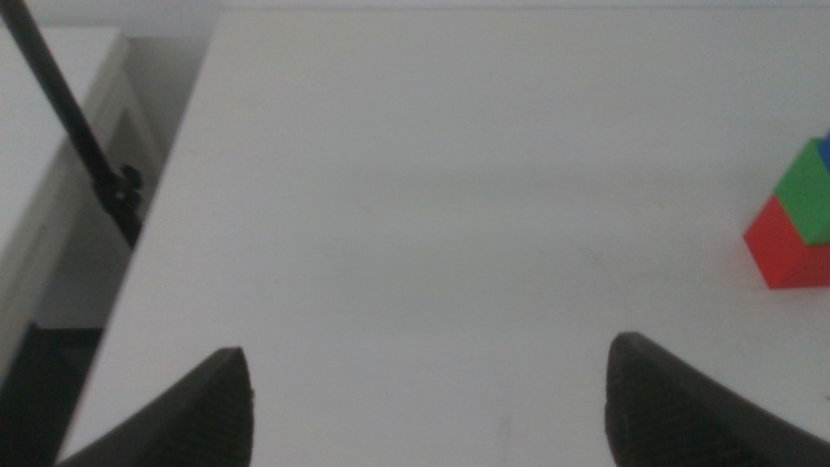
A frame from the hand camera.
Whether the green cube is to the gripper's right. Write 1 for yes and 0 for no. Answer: 1
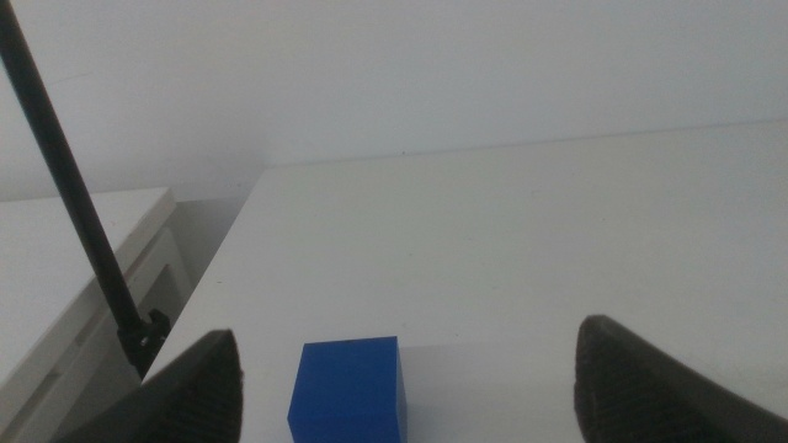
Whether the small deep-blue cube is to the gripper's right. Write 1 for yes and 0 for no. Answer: 0
